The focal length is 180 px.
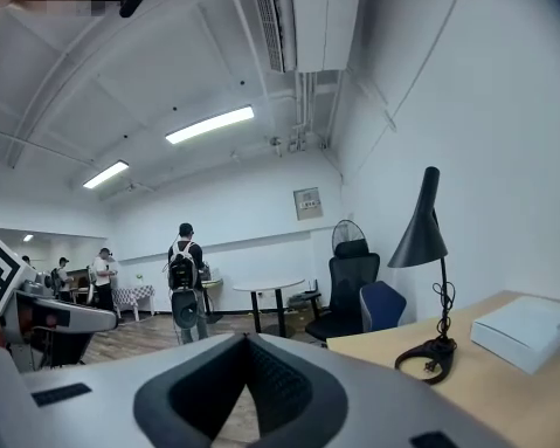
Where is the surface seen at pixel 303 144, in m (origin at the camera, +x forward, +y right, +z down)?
(3.377, 0.477, -1.544)

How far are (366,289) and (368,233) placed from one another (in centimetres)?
159.4

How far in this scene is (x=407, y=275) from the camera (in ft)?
5.16

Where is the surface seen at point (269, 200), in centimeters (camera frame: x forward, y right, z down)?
(340.4, -19.7, -45.3)

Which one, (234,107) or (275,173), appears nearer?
(234,107)

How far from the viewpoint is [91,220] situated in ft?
9.79

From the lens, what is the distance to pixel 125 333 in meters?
1.97

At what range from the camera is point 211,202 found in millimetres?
3460

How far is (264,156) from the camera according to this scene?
355.4 centimetres

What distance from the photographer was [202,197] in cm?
349.1

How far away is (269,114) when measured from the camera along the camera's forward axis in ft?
7.66

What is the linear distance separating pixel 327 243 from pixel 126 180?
474.5cm

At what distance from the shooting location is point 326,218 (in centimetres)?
325.9

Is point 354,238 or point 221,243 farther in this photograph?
point 221,243

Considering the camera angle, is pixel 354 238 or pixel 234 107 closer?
pixel 354 238

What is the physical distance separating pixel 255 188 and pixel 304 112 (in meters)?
1.61

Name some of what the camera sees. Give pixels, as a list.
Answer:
- lamp (421,235)
- backpack (185,282)

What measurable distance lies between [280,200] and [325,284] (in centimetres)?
177.1
